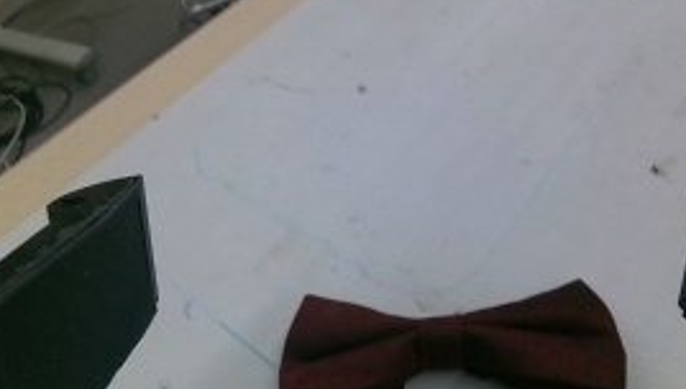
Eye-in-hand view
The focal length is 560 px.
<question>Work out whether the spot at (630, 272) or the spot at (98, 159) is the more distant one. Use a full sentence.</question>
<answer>Of the spot at (630, 272) and the spot at (98, 159), the more distant from the viewpoint is the spot at (98, 159).</answer>
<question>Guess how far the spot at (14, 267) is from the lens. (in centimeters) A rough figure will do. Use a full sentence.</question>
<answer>Seen from the camera, the spot at (14, 267) lies at a depth of 6 cm.</answer>
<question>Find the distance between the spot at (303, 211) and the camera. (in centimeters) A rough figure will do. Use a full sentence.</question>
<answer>In camera coordinates, the spot at (303, 211) has a depth of 27 cm.</answer>
